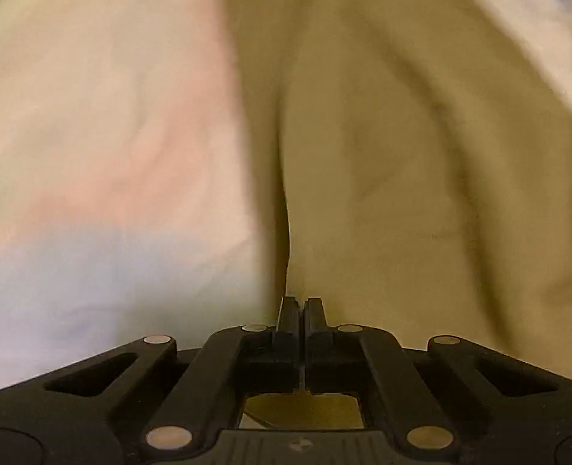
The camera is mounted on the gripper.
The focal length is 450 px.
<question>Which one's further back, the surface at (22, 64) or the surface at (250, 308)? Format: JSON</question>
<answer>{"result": "surface at (22, 64)"}</answer>
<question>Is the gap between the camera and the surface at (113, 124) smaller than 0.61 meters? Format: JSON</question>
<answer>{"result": true}</answer>
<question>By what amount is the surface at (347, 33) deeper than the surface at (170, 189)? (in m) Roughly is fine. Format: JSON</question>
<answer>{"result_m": 0.05}</answer>
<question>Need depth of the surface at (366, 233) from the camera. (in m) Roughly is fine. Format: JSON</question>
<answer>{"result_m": 0.26}</answer>
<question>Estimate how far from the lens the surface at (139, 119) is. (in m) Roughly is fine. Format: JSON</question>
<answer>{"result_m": 0.30}</answer>
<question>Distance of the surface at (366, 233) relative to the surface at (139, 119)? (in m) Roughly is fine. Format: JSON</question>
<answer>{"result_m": 0.18}</answer>
